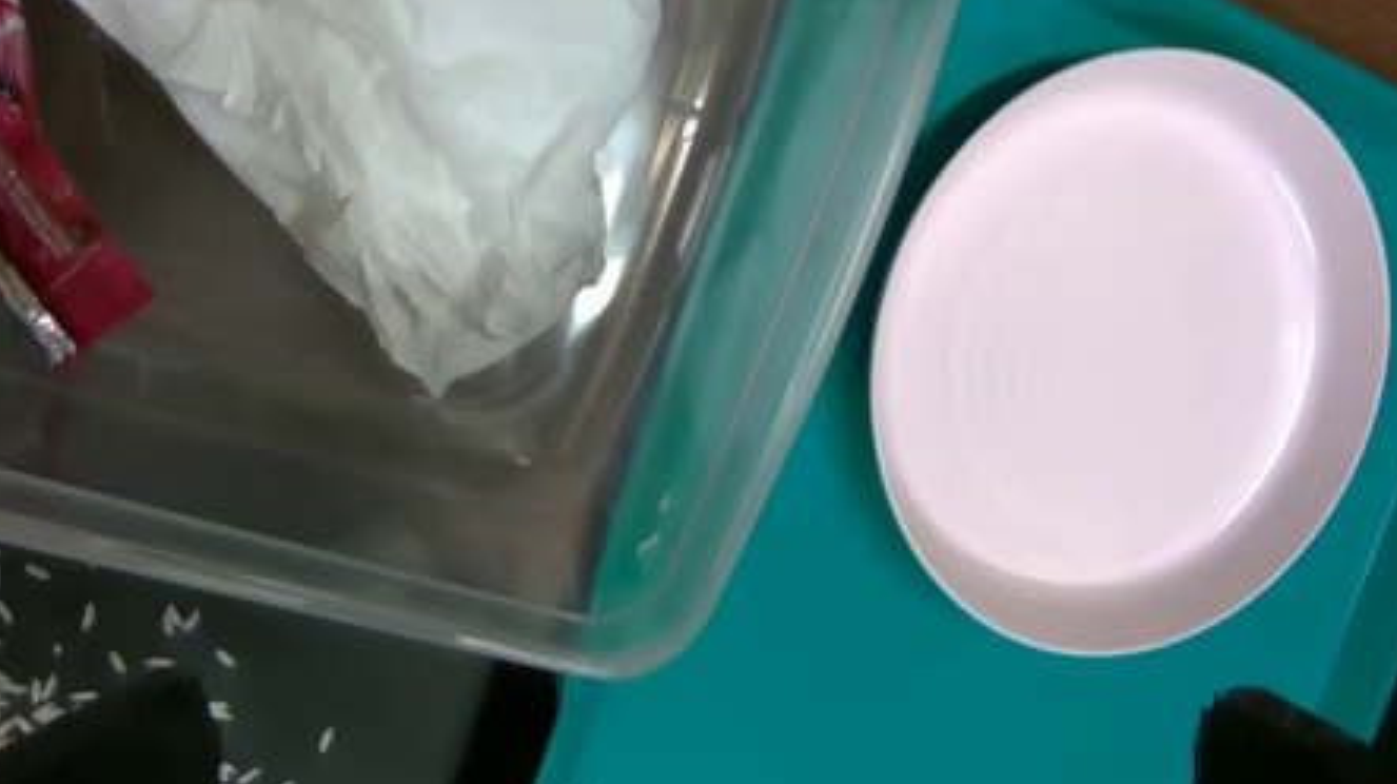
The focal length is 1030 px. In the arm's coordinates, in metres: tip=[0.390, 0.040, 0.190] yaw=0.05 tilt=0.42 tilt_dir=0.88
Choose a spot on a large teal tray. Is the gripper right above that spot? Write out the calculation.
Large teal tray: pixel (873, 772)
Spot straight below the gripper: (505, 383)
Error right in the image ≈ 0.115 m
Error up in the image ≈ -0.135 m
Image right, in the arm's axes = (cos(yaw), sin(yaw)) = (cos(0.05), sin(0.05)) = (0.999, 0.050)
Image up, in the arm's axes = (-sin(yaw), cos(yaw)) = (-0.050, 0.999)
Move = error right × image right + error up × image up = 0.115 × (0.999, 0.050) + (-0.135) × (-0.050, 0.999) = (0.122, -0.129) m
New position = tip + move = (0.390, 0.040) + (0.122, -0.129) = (0.512, -0.089) m
Distance to move = √(0.122² + (-0.129)²) = 0.178 m
Lined up (within 0.02 m)? 0.178 ≥ 0.02, so no
